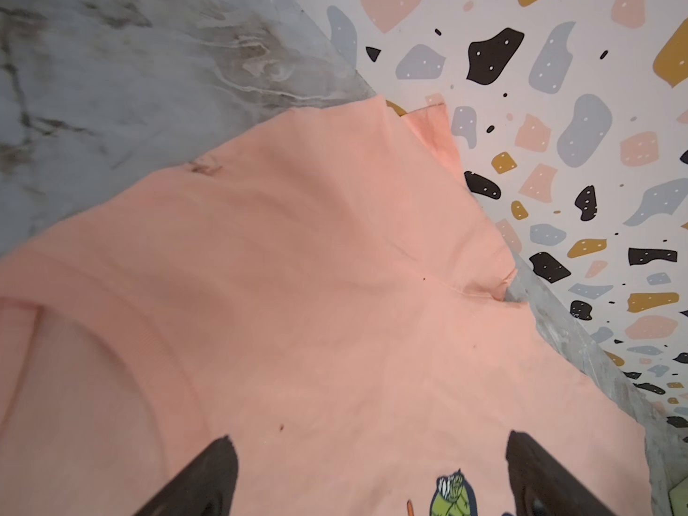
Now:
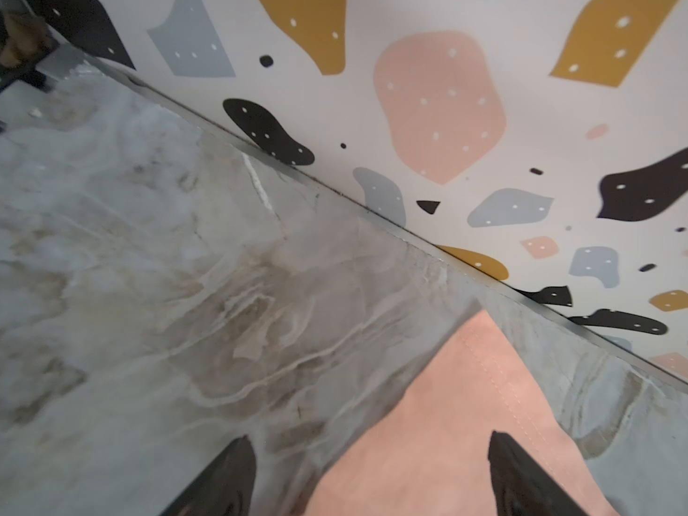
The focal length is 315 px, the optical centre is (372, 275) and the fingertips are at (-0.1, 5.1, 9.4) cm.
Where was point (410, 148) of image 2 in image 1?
out of view
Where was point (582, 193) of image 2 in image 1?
[459, 56]
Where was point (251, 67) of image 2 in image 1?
out of view
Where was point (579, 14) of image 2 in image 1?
out of view
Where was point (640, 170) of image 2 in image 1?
[488, 41]
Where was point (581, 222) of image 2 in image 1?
[458, 82]
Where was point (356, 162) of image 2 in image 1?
[331, 0]
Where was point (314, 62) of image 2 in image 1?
out of view
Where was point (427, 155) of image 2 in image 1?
[378, 4]
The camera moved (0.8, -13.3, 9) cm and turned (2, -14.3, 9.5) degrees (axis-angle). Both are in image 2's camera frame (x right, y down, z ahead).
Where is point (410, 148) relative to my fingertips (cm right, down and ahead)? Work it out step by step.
In image 1: out of view, so can't triangulate
Depth ≈ 14.8 cm
Right of the camera ≈ 1.8 cm
Down from the camera ≈ -5.6 cm
From the fingertips = (right, down, depth) - fingertips = (1.8, -5.6, 14.8) - (-0.1, 5.1, 9.4) = (1.9, -10.7, 5.4) cm
If I closed now, would that point be between the fingertips? no
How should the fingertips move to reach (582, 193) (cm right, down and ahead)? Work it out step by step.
In image 1: (459, 56)
Lens distortion: small, but non-square pixels can throw off triangulation
Depth ≈ 14.2 cm
Right of the camera ≈ 9.5 cm
Down from the camera ≈ -3.5 cm
From the fingertips = (right, down, depth) - fingertips = (9.5, -3.5, 14.2) - (-0.1, 5.1, 9.4) = (9.6, -8.6, 4.8) cm
If I closed now, would that point be between the fingertips? no
